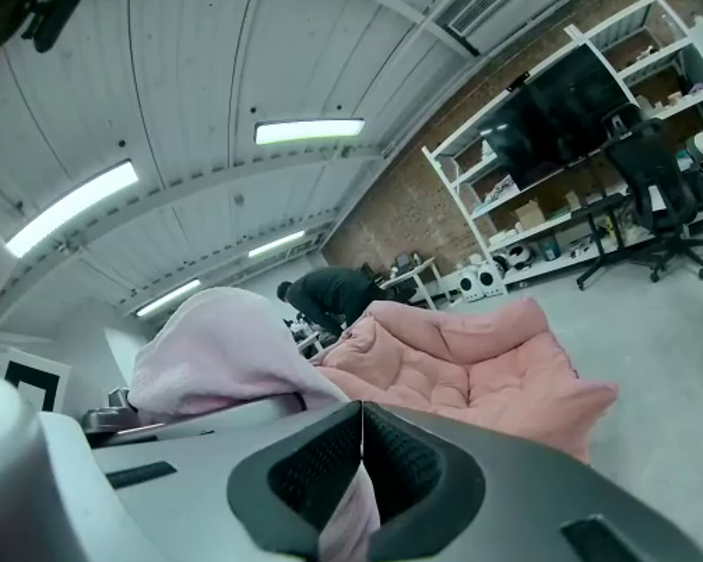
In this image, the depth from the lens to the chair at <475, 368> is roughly 0.70 m.
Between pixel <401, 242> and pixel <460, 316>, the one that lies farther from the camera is pixel <401, 242>.
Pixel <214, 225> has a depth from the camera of 2.90 m.
